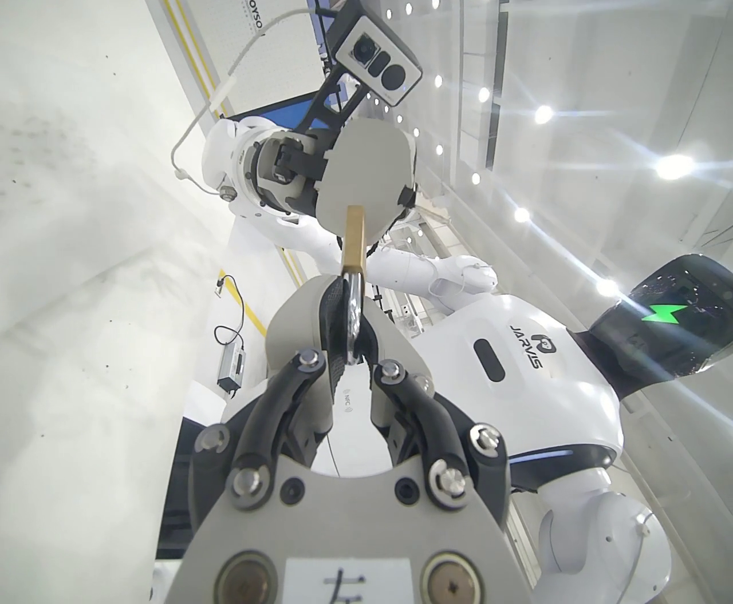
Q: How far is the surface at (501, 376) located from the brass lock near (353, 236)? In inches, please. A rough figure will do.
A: 14 inches
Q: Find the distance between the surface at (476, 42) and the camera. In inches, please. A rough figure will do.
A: 172 inches
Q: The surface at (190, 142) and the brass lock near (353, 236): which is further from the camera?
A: the surface at (190, 142)
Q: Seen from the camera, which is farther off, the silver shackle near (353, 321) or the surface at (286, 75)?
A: the surface at (286, 75)
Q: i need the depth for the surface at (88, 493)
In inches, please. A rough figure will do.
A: 7 inches
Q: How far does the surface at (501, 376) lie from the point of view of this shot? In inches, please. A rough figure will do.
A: 15 inches
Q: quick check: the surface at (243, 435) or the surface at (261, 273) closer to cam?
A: the surface at (243, 435)
